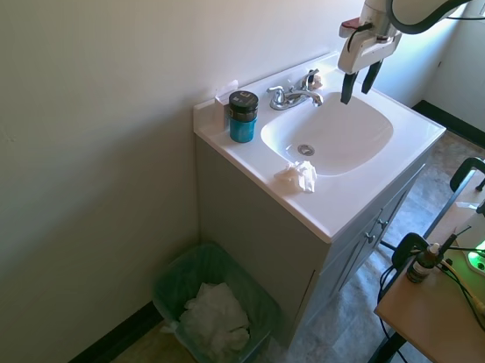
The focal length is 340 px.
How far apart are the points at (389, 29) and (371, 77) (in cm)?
16.0
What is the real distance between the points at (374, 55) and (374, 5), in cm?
11.2
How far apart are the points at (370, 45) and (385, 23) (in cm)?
5.1
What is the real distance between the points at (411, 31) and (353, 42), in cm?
12.8
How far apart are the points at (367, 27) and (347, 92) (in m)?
0.153
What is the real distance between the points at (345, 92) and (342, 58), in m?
0.107
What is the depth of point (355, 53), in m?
0.694
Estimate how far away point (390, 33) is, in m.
0.708
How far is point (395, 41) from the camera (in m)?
0.805
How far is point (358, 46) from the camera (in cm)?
68.8
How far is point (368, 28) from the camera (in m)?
0.702
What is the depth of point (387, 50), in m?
0.796
